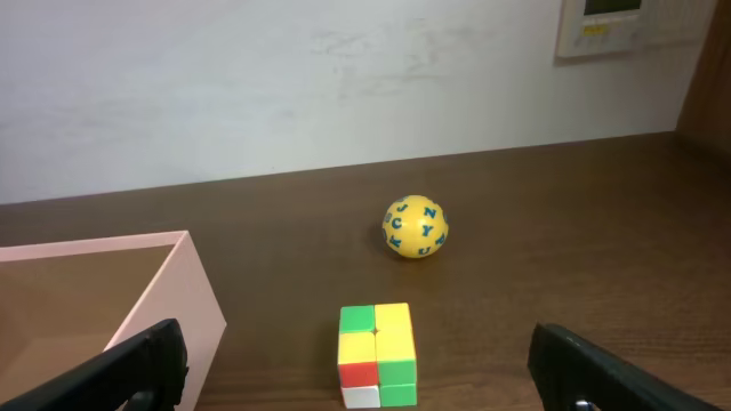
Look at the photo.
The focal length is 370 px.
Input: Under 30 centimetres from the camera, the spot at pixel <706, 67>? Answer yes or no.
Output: No
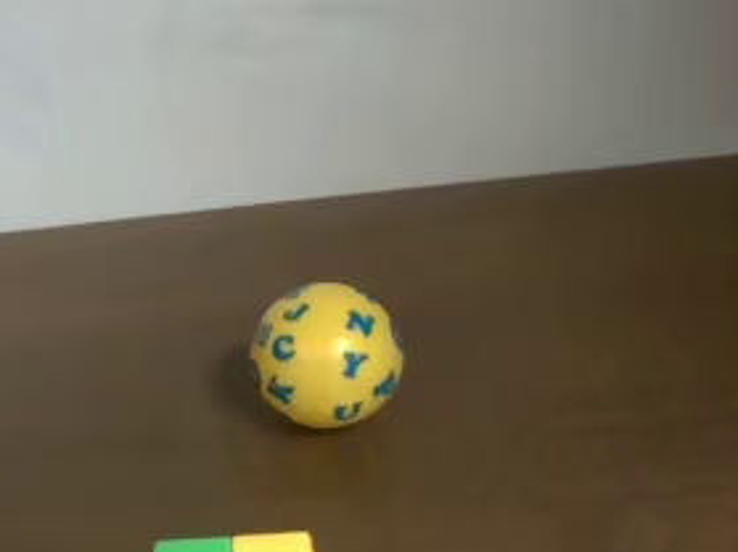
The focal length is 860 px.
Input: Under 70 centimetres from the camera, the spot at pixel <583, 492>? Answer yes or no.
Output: Yes
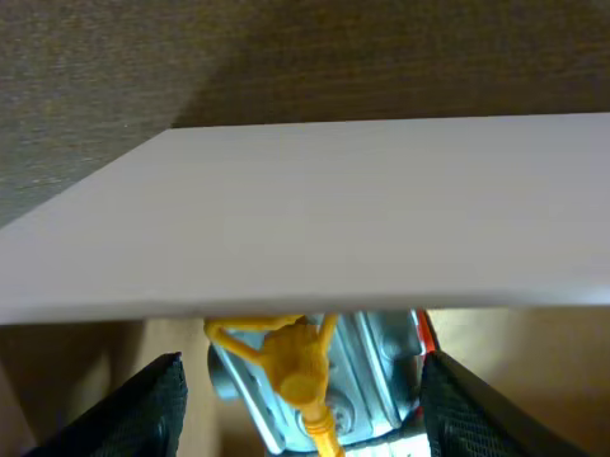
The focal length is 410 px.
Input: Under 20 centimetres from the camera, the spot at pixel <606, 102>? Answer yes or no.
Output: Yes
